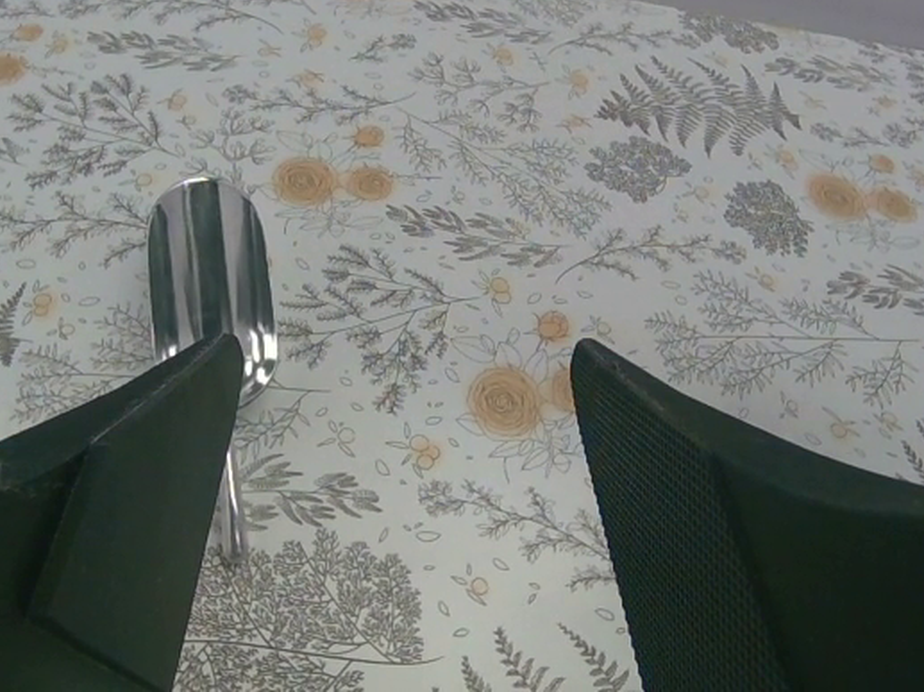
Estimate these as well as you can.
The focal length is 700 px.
Q: Check: the shiny metal scoop lies to the left of the end effector? Yes or no?
A: yes
Q: Give the along-axis distance from the fingertip plane to the shiny metal scoop. Reply in plain English.
A: Approximately 14.4 centimetres.
